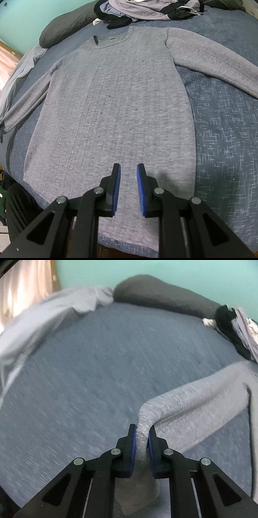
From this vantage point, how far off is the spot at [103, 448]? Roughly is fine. That's 18 cm.
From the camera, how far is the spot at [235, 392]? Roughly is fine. Estimated at 22 cm.
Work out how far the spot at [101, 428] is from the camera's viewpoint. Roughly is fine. 20 cm from the camera.
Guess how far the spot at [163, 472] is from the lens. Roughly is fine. The spot at [163, 472] sits about 6 cm away.
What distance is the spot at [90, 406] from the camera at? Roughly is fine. About 22 cm.
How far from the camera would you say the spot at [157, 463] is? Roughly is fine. Maybe 7 cm.
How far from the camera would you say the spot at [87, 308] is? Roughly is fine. Its depth is about 58 cm.
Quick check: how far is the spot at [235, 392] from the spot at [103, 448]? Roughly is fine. Close to 33 cm.
